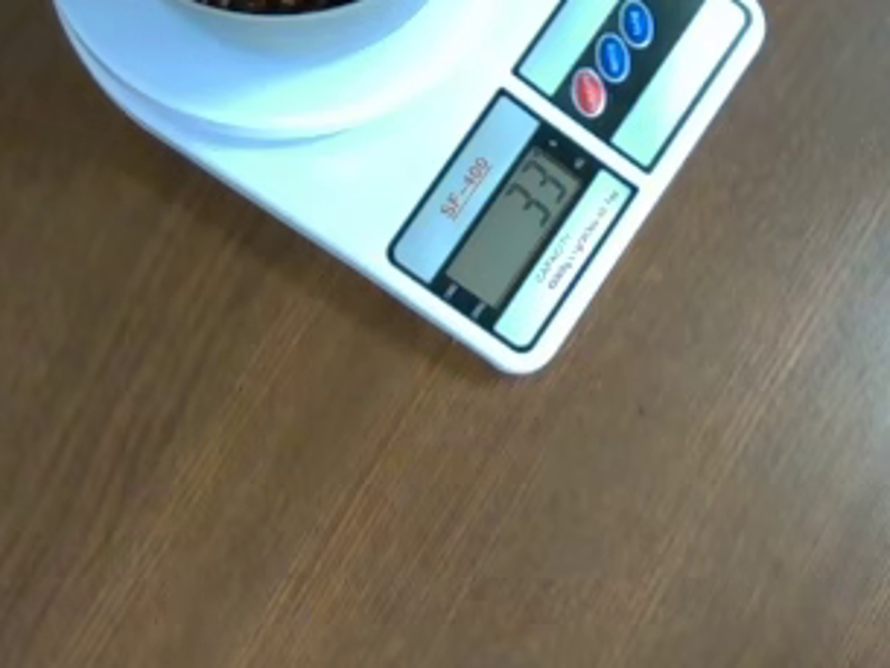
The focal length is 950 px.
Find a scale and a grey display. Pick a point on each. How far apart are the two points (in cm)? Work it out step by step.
Scale: at (471, 147), depth ≈ 30.5 cm
Grey display: at (520, 217), depth ≈ 30.7 cm
Gap across the image ≈ 2.7 cm
Depth gap = 30.7 - 30.5 = 0.2 cm
Total distance = √(gap across the image² + depth gap²) = √(2.7² + 0.2²) = 2.7 cm
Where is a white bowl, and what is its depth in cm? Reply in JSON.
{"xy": [345, 27], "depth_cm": 25.1}
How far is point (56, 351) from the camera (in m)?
0.32
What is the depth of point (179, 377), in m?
0.32
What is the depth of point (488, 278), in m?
0.30
